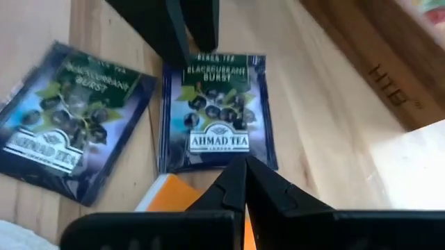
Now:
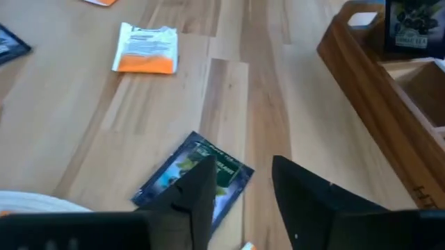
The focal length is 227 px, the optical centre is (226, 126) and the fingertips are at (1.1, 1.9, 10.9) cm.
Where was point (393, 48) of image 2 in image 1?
out of view
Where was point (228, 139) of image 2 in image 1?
[116, 47]
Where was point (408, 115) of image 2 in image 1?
out of view
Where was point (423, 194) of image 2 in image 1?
[379, 75]
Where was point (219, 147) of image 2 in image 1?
[104, 58]
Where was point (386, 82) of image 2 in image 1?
out of view
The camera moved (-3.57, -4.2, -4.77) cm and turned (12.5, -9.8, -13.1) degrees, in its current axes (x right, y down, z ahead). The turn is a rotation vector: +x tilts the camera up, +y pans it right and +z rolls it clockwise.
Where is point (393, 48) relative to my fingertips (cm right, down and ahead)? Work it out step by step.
Same point in image 1: out of view, so can't triangulate
Depth ≈ 24.5 cm
Right of the camera ≈ 18.2 cm
Down from the camera ≈ -8.5 cm
From the fingertips = (right, down, depth) - fingertips = (18.2, -8.5, 24.5) - (1.1, 1.9, 10.9) = (17.1, -10.4, 13.6) cm
Between the fingers? no
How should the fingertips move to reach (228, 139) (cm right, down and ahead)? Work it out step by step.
Same point in image 1: (116, 47)
Lens distortion: small
Corrected for the turn = (116, 47) rotated by (-12.5, 9.8, 13.1) degrees = (178, 86)
Shift in y = 86 - 139 = -53 px
Pixels from centre = 86 - 126 = -40 px
Depth = (focal length × move down - pixels from centre × move ahead) / shift = (227 × (-4.2) - (-40) × (-4.77)) / (-53) = (-953.4 - 190.8) / (-53) = -1144.2 / (-53) = 21.6 cm
Right of the camera = (x - centre x) × depth / focal length = (228 - 226) × 21.6 / 227 = 0.2 cm
Down from the camera = (y - centre y) × depth / focal length = (139 - 126) × 21.6 / 227 = 1.2 cm
From the fingertips = (right, down, depth) - fingertips = (0.2, 1.2, 21.6) - (1.1, 1.9, 10.9) = (-0.9, -0.7, 10.7) cm
Between the fingers? no
